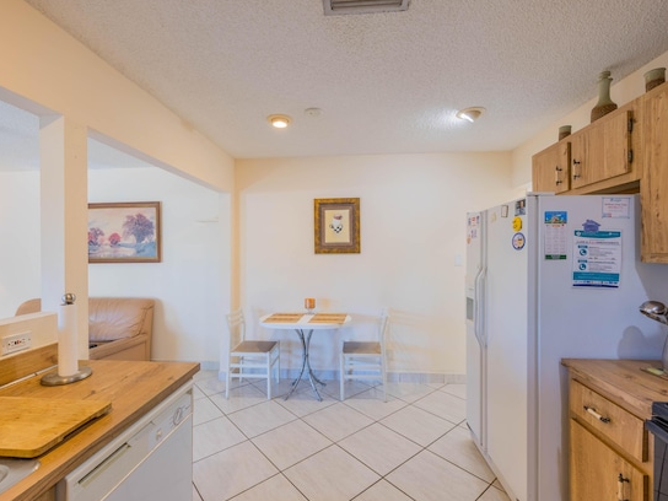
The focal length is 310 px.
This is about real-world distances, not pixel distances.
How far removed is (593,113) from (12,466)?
112 inches

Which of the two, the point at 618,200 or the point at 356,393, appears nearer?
the point at 618,200

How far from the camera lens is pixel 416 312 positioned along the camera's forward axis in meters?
3.29

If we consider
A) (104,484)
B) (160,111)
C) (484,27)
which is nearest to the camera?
(104,484)

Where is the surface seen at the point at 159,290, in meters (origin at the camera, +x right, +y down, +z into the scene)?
(-2.08, 0.47, 3.55)

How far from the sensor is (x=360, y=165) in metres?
3.36

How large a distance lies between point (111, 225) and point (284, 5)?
11.0ft

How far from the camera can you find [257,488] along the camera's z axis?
1.79 meters

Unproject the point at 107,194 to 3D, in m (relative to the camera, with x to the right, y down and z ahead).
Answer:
(-2.69, -0.66, 3.56)

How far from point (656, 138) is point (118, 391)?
8.01ft

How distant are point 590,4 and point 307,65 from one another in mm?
1294

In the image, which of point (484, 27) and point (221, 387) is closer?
point (484, 27)

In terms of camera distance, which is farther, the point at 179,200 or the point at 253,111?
the point at 179,200

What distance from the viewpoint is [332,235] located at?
3.36 meters

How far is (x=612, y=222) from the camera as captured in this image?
150 centimetres

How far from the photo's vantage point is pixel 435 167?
10.8 ft

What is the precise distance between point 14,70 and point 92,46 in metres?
0.46

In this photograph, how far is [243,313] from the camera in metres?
3.44

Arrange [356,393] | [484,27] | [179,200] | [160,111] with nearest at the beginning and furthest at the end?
[484,27] < [160,111] < [356,393] < [179,200]

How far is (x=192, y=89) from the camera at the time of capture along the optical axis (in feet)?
6.38

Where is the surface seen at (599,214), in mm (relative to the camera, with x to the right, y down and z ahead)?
(1269, -172, 1498)

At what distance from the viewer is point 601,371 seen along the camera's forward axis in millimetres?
1370

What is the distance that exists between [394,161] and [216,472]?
311 cm
